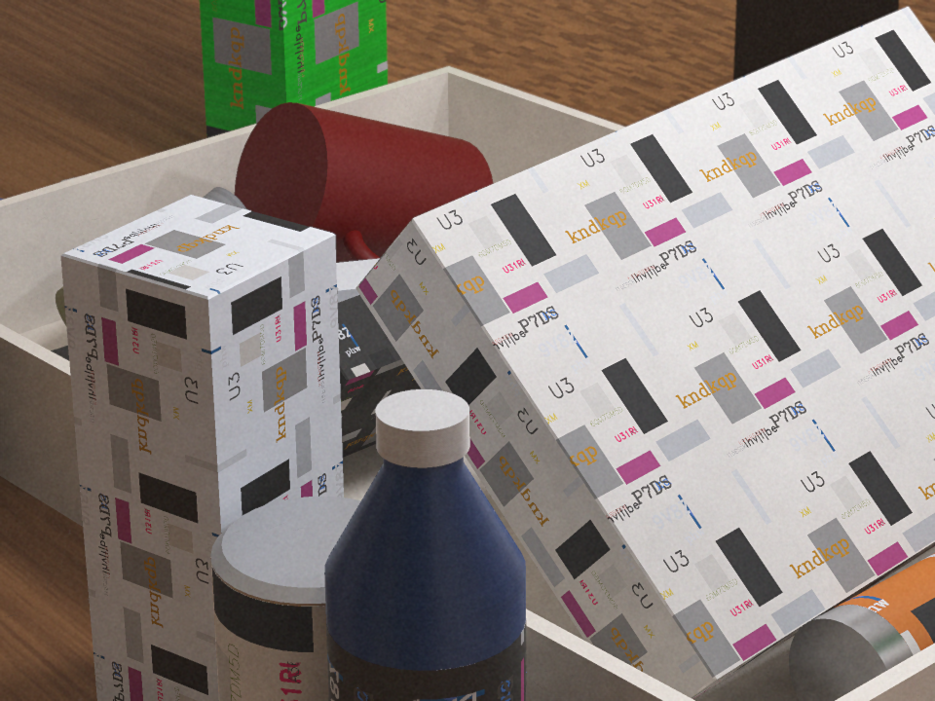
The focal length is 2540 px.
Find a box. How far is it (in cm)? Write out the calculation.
Position in the image: (192, 419)
Edge pixels: (77, 458), (341, 436)
Size in pixels = √((341 - 77)² + (458 - 436)²) = 265 px
Physical size ≈ 9.9 cm
Distance from the camera = focal length · physical size / size in pixels = 2540 · 9.9 / 265 = 94.9 cm
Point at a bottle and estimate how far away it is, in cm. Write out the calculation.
Position in the image: (425, 571)
Edge pixels: (335, 545), (516, 545)
Size in pixels = 516 - 335 = 181 px
Physical size ≈ 5.9 cm
Distance from the camera = focal length · physical size / size in pixels = 2540 · 5.9 / 181 = 82.8 cm
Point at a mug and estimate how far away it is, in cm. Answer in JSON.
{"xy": [353, 174], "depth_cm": 127.4}
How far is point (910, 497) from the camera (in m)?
1.012
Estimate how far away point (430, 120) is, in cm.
147.1
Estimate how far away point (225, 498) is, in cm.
91.1
